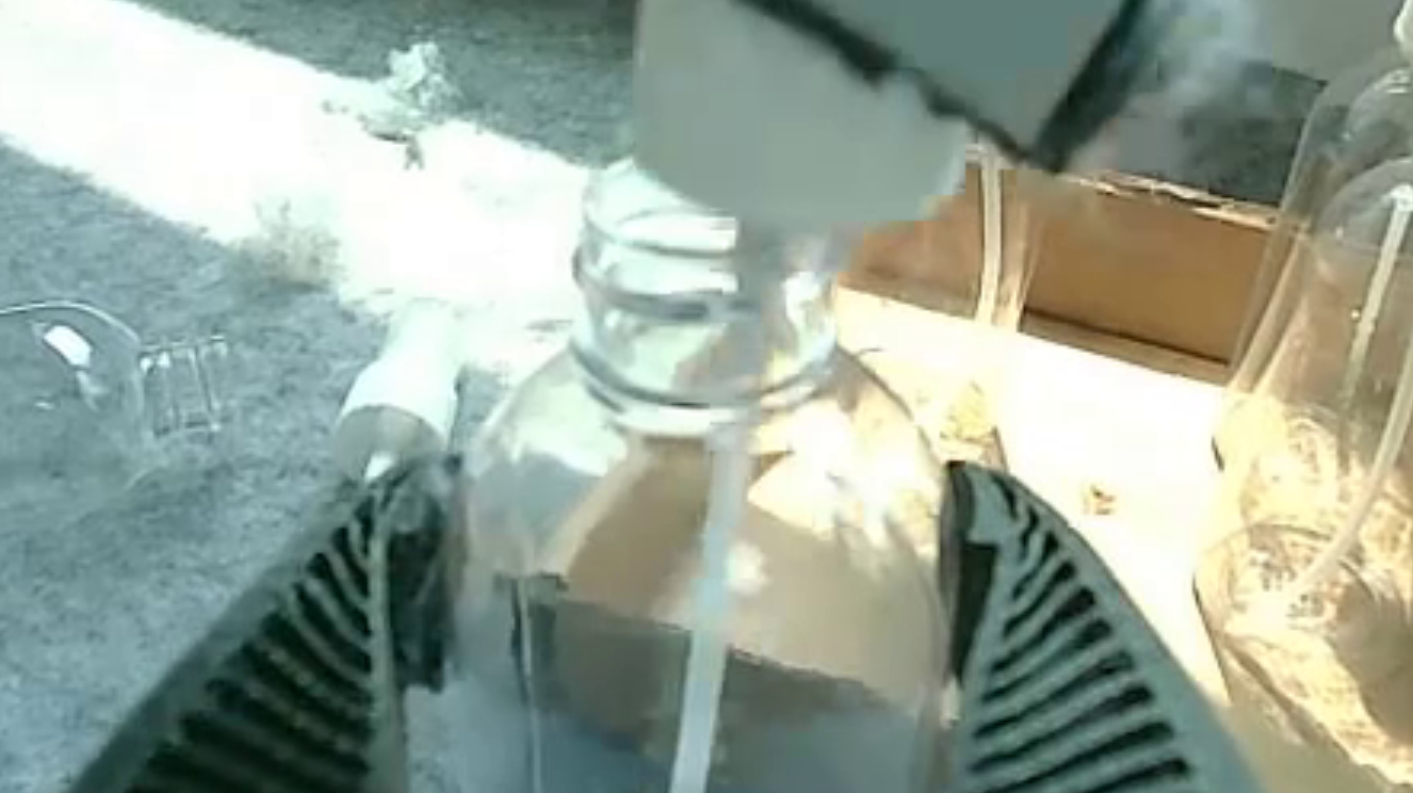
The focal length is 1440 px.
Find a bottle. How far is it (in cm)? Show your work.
Pixel: (698, 676)
Edges: (462, 568), (941, 596)
Span in the image = √((941 − 462)² + (596 − 568)²) = 480 px
Real span ≈ 3.6 cm
Distance from the camera = focal length × real span / span in the image = 1440 × 3.6 / 480 = 10.8 cm
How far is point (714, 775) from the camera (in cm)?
10.7
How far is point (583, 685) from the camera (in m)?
0.11
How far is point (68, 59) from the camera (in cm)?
41.1
